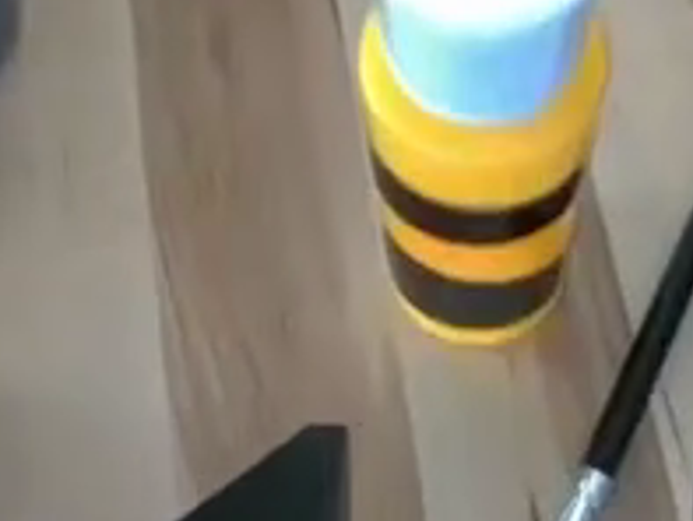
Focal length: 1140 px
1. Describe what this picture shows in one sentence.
A yellow container with black bands and a bright pale top sits on a wooden surface, with a thin black-handled tool with a silver metal part to its right and a dark pointed shape at the bottom edge.
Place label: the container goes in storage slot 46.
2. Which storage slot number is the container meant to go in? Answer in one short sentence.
It is meant to go in slot 46.
3. Does the camera see the spot at column 395, row 322 from a shorter distance than the white cap at column 487, row 103?
No
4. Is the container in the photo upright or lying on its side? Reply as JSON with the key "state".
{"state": "upright"}
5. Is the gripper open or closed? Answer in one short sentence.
I can't tell, because only one dark piece that may be a gripper finger is in view.
